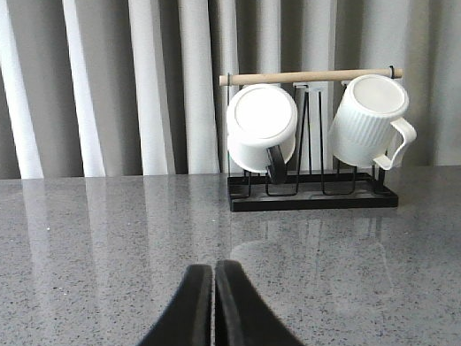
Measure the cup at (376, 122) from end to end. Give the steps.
Physical size ≈ 11.6 cm
Opposite edges: (359, 166), (393, 81)
Apparent size = √((393 − 359)² + (166 − 81)²) = 92 px
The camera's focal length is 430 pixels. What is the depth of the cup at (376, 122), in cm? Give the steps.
Depth = focal length × physical size ÷ apparent size = 430 × 11.6 ÷ 92 = 54.2 cm
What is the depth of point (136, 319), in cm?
35.3
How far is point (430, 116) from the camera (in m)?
0.799
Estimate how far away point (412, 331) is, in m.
0.327
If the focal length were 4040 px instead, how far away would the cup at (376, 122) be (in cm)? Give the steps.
Depth = focal length × physical size ÷ apparent size = 4040 × 11.6 ÷ 92 = 509.4 cm
